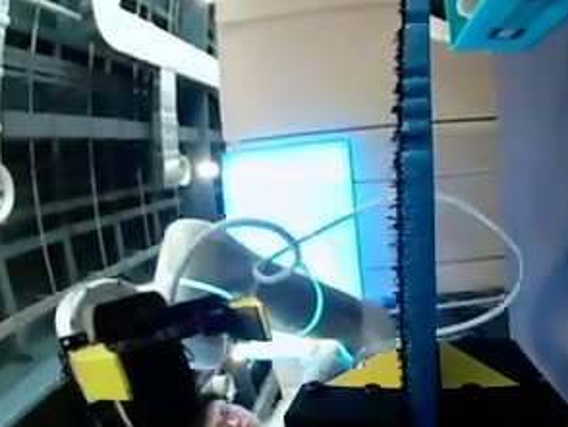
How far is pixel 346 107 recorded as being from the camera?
1.99 m

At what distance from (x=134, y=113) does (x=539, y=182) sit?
6804 millimetres

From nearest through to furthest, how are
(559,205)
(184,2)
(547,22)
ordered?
1. (547,22)
2. (559,205)
3. (184,2)

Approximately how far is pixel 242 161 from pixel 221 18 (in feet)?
2.72

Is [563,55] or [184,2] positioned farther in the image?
[184,2]

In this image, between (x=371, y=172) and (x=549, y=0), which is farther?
(x=371, y=172)

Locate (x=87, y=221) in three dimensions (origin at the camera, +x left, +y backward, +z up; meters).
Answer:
(3.144, -5.883, -0.148)

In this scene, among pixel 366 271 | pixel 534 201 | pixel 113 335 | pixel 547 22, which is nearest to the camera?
pixel 113 335

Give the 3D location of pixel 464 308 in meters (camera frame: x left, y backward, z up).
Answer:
(-0.918, -1.934, -0.510)

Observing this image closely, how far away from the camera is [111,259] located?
633.0 centimetres

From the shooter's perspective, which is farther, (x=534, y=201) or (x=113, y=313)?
(x=534, y=201)

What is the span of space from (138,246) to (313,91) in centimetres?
573.8

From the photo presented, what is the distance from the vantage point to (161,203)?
731.7 centimetres

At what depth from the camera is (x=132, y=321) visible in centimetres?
27.9

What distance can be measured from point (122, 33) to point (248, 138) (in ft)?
13.87

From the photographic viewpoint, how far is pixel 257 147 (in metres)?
1.97

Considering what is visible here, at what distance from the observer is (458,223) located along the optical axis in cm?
196.5

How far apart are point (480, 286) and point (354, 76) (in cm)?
130.9

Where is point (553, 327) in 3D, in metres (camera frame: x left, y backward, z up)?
(-0.471, -0.598, -0.219)

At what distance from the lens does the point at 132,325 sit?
10.86 inches

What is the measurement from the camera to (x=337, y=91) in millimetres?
1987

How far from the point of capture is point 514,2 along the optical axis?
40.0 centimetres

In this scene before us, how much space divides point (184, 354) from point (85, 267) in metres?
6.43
